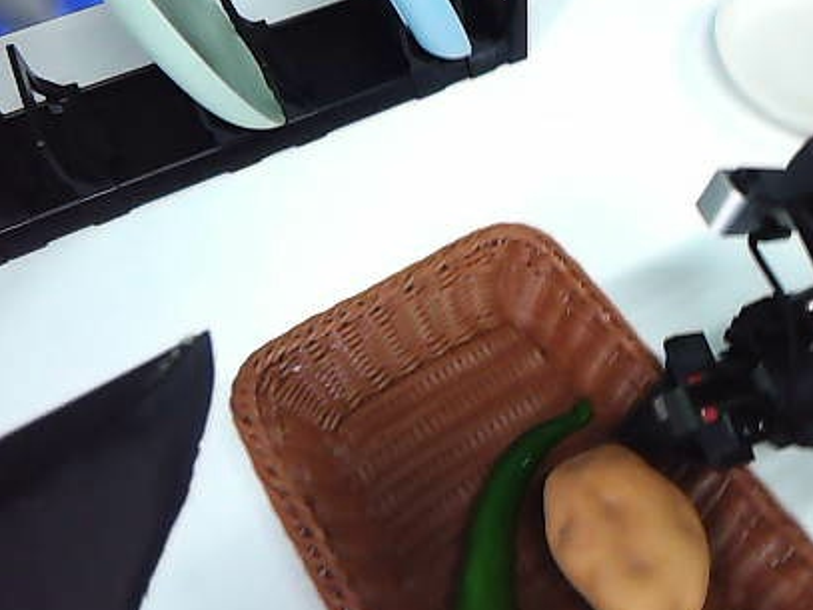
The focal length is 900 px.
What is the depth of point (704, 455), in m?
0.408
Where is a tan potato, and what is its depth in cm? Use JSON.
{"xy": [626, 537], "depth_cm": 40.0}
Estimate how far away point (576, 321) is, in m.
0.512
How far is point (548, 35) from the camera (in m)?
0.731
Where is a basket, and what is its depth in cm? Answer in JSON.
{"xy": [378, 411], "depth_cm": 52.2}
